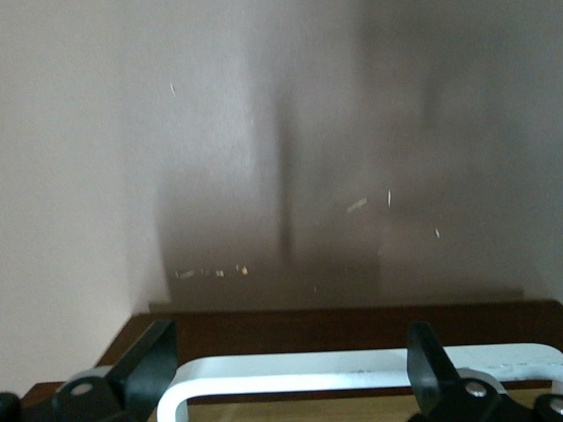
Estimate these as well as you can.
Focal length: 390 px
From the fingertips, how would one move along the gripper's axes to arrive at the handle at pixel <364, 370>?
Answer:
3.0 cm right, 1.3 cm down, 0.8 cm back
